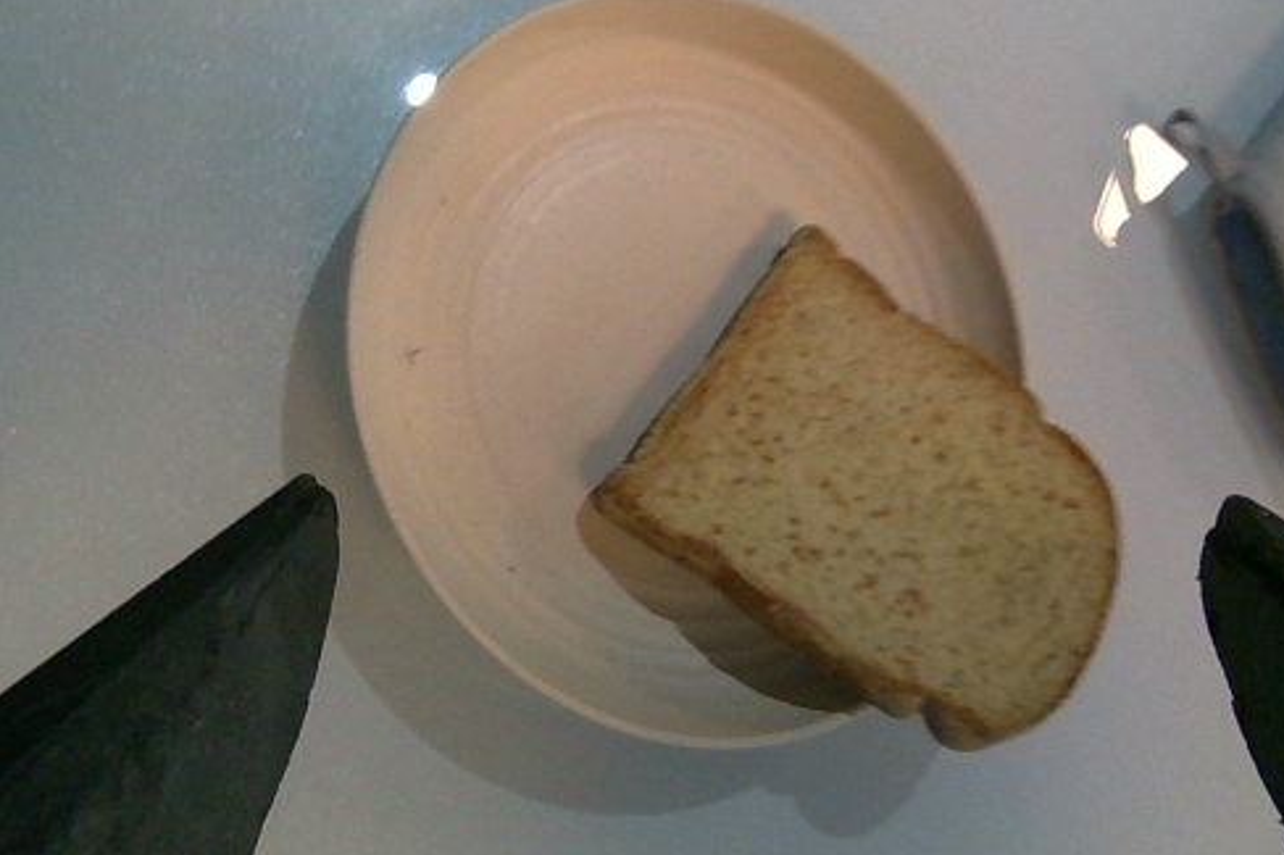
Q: The bread — how wide is it in reality in mm?
A: 137
Q: Depth to the plate, please. In mm, please.
A: 319
Q: Where along the depth axis is the bread, counting from the camera in mm?
A: 304
